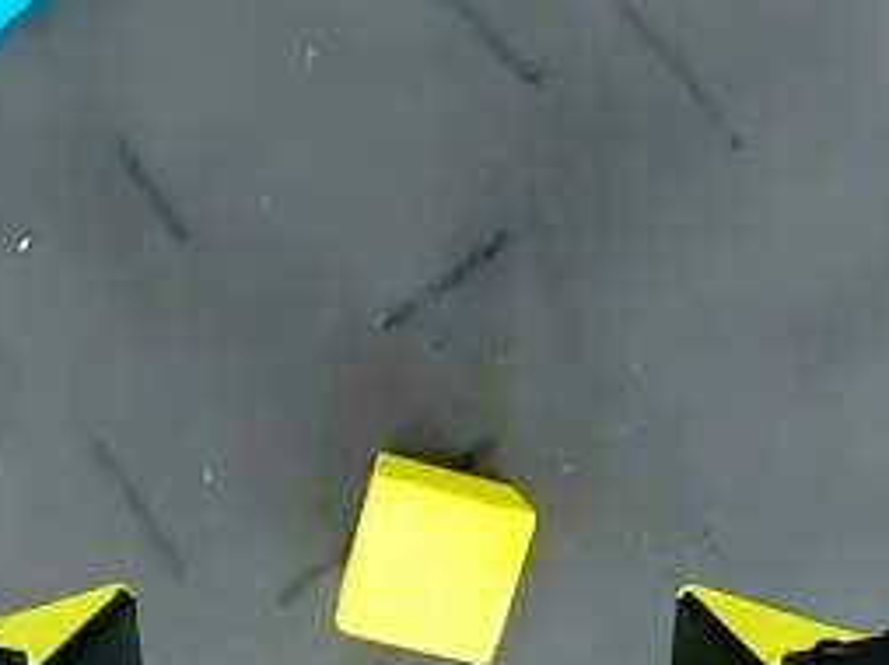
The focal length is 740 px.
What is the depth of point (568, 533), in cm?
15.9
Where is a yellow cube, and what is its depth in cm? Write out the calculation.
Location: (446, 537)
Endpoints: (356, 540), (515, 584)
Apparent span = sqrt((515 - 356)^2 + (584 - 540)^2) = 165 px
True span: about 3.0 cm
Depth = focal length * true span / apparent span = 740 * 3.0 / 165 = 13.5 cm
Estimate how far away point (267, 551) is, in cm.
15.7
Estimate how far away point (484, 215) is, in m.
0.16
